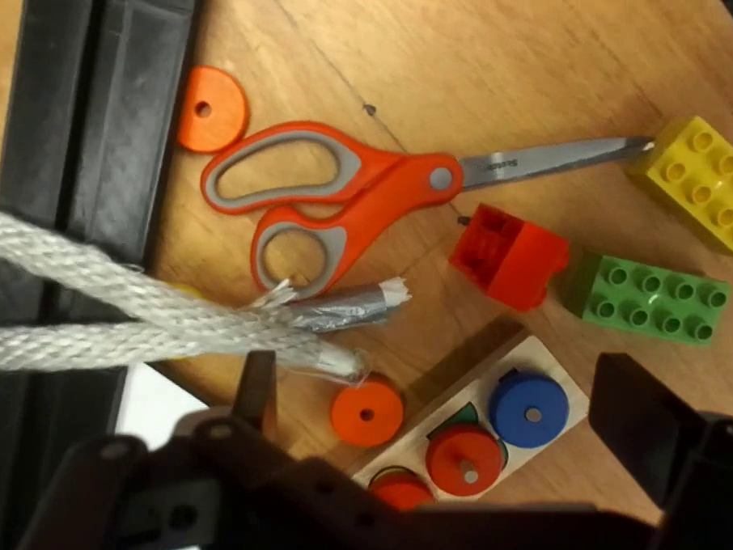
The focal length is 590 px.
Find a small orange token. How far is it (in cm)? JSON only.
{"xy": [367, 430], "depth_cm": 29.5}
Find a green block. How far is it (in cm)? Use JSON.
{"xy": [654, 298], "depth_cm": 27.0}
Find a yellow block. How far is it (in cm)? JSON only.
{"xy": [715, 186], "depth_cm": 25.7}
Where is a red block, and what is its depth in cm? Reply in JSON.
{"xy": [509, 258], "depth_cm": 22.2}
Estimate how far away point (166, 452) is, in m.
0.12
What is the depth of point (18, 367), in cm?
24.4
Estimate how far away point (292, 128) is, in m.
0.26
